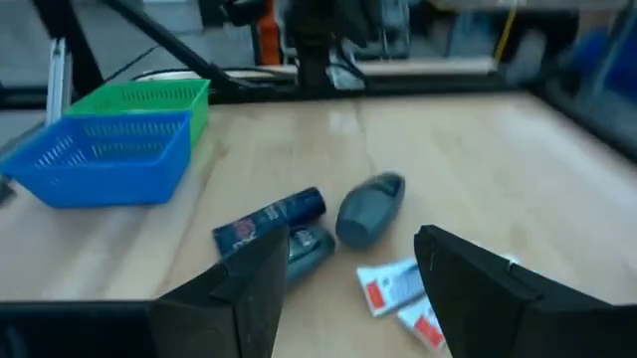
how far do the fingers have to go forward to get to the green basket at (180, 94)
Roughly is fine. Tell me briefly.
37 centimeters forward.

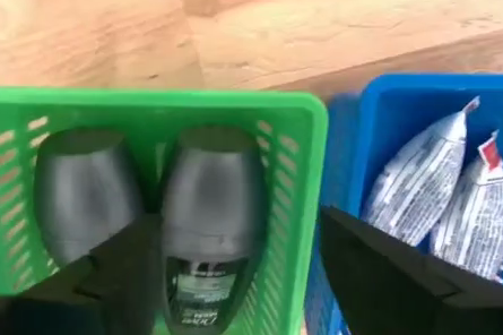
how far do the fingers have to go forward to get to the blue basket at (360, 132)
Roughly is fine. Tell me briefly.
4 centimeters forward.

